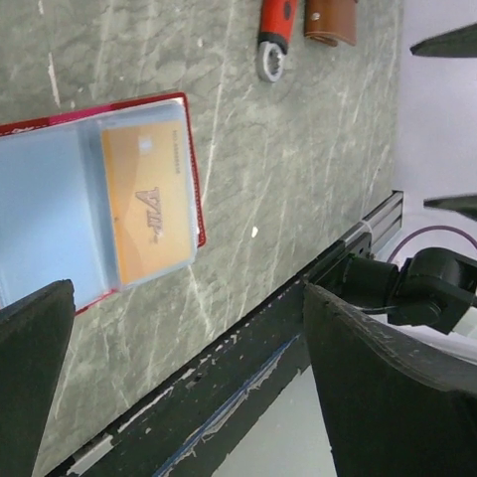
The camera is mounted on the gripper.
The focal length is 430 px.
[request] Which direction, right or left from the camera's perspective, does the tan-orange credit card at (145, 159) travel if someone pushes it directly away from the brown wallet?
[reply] Left
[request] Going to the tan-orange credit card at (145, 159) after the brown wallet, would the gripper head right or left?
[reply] Left
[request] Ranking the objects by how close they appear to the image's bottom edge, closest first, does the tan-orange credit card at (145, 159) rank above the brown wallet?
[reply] Yes
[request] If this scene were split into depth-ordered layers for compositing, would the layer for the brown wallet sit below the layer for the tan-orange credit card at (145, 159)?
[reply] Yes
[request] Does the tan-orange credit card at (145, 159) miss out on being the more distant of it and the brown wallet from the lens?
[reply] Yes
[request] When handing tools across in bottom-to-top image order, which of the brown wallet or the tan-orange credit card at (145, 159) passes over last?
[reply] The brown wallet
